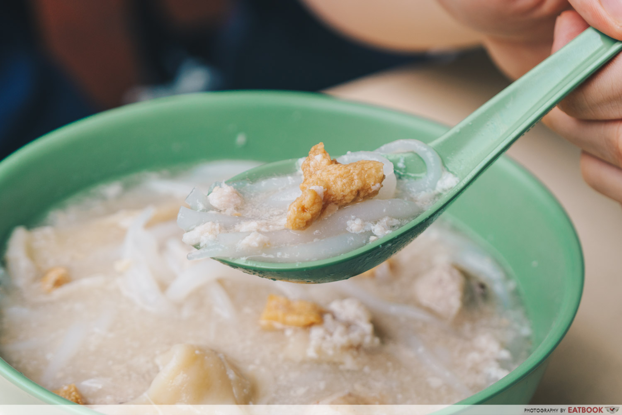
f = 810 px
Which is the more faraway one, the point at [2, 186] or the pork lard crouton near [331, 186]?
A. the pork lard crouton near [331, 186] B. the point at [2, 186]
B.
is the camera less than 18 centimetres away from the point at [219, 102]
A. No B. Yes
A.
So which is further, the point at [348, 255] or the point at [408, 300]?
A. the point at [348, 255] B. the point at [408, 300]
B.
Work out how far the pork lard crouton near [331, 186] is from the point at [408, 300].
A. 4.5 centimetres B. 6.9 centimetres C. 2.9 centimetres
B.
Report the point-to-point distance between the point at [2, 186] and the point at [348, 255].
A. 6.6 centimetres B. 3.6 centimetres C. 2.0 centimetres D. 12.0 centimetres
D.
